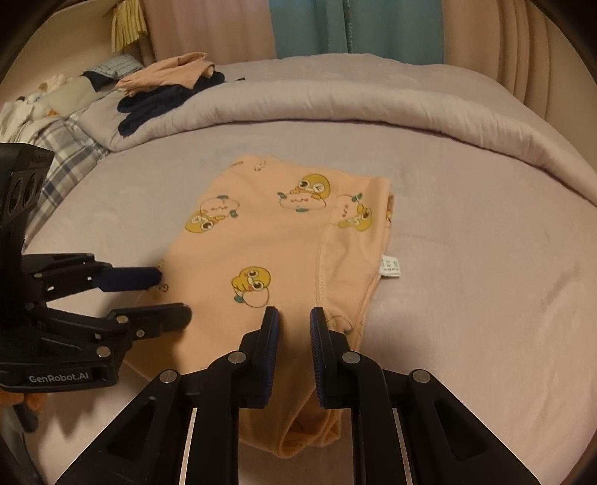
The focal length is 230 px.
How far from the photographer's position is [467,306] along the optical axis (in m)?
0.108

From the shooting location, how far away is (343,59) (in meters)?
0.496

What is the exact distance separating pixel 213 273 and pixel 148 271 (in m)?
0.047

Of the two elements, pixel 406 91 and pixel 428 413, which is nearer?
pixel 428 413

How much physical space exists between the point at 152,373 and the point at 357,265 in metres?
0.132

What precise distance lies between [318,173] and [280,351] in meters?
0.138

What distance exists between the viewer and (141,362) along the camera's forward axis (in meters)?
0.099

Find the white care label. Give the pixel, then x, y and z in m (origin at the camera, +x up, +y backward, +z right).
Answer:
(390, 267), at (-0.009, -0.125, 0.055)

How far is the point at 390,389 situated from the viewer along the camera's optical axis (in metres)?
0.062

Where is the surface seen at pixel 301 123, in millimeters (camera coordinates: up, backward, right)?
(183, -289, 6)

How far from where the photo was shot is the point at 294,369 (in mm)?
90

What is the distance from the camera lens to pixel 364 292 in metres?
0.112

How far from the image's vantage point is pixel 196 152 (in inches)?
10.98

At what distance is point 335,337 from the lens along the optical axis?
85 mm

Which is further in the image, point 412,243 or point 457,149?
point 457,149

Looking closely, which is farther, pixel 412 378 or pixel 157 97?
pixel 157 97

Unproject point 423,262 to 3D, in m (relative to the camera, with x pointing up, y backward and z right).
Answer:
(-0.007, -0.127, 0.079)
